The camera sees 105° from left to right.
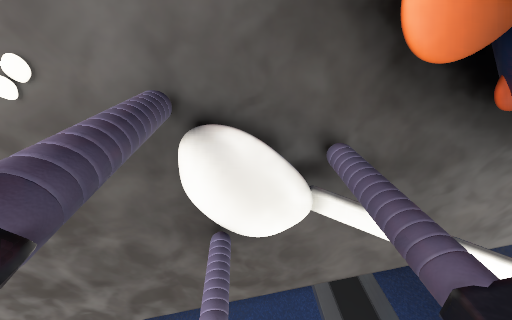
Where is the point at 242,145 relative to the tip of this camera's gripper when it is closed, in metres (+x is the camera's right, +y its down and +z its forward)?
(0.003, -0.015, -0.038)

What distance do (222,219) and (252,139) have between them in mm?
59

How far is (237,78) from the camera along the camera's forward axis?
0.112 m

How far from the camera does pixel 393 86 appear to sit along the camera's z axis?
0.122 metres

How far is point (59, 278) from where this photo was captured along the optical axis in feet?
0.616

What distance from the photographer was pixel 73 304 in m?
0.211

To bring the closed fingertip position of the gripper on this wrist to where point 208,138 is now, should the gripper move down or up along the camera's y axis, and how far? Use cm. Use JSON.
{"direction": "up", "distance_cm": 2.0}

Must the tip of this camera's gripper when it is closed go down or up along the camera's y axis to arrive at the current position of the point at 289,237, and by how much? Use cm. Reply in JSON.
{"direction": "down", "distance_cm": 6.5}

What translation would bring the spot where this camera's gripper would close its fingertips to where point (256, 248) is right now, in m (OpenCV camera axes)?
(0.010, 0.077, 0.049)

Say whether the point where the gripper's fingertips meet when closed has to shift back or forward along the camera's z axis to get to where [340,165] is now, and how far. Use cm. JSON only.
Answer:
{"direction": "back", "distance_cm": 2.5}

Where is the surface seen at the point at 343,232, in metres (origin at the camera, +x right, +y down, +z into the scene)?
(0.083, 0.069, 0.188)

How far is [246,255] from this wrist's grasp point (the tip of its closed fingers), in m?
0.101

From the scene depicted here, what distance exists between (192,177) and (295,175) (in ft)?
0.203

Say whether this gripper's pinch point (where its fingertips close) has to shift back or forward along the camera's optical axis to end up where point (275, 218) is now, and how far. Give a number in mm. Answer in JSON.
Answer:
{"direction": "back", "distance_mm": 28}

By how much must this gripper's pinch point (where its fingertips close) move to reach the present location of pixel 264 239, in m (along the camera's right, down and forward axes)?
(0.018, 0.066, 0.043)

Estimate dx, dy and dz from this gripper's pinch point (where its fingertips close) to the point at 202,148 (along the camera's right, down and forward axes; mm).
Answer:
(-20, -14, -31)

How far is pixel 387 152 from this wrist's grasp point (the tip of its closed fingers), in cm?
10.8

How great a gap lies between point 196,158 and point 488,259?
159mm

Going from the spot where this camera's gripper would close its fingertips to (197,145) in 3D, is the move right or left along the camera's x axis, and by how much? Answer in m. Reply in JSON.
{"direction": "left", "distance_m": 0.023}

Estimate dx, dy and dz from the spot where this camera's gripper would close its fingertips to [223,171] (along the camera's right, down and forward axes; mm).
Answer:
(-8, -2, -33)
